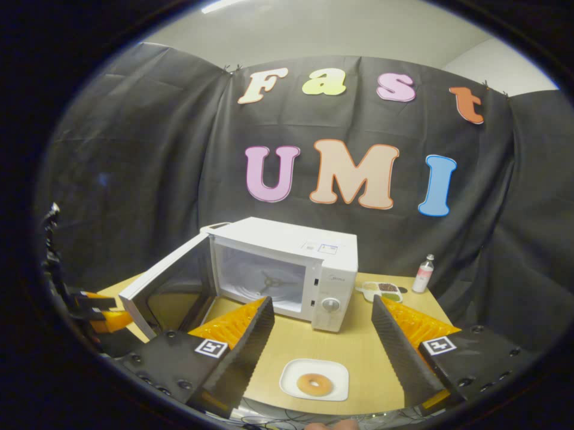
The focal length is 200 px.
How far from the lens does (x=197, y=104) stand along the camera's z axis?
86.1 centimetres

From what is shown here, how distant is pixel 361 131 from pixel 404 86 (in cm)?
40.6

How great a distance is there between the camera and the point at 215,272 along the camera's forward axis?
52.7 cm

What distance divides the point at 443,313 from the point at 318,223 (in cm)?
69.9

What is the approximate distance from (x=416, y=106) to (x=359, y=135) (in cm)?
36.6

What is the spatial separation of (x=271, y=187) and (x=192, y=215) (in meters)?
0.519

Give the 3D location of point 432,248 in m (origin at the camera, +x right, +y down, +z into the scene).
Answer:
(0.676, 0.182, 0.697)

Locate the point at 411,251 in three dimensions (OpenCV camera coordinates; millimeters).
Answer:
(570, 197, 740)

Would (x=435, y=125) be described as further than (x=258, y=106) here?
No

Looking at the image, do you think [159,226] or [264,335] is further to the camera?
[159,226]

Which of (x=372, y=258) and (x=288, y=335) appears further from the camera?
(x=372, y=258)

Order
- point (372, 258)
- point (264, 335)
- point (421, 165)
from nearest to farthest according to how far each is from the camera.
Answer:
point (264, 335), point (421, 165), point (372, 258)

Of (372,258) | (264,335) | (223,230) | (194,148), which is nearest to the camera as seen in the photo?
(264,335)

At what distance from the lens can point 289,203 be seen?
0.874m

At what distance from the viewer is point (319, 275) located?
16.86 inches

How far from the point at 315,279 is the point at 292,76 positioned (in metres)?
1.046

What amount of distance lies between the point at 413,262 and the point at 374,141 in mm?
675

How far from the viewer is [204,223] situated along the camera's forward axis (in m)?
1.017

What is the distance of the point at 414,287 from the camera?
61.2cm

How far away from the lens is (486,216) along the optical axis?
547 mm

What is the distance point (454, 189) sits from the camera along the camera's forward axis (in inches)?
24.31

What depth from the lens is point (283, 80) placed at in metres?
0.764

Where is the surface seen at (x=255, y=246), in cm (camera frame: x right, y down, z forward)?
(-8.0, 9.0, 47.1)
